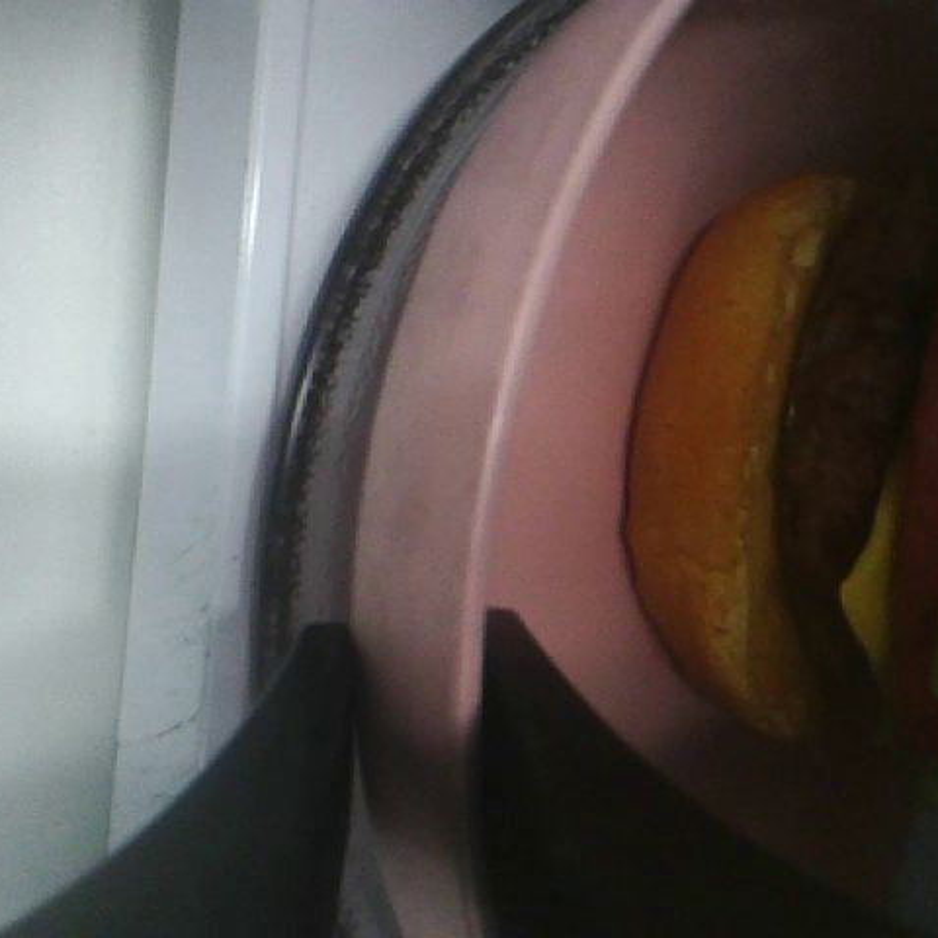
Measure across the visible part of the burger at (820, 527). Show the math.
Physical span ≈ 10.4 cm
Endpoints: (820, 174), (820, 743)
Span in the image = 743 - 174 = 569 px
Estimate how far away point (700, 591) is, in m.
0.167
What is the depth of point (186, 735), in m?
0.141
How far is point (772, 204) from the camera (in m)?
0.172
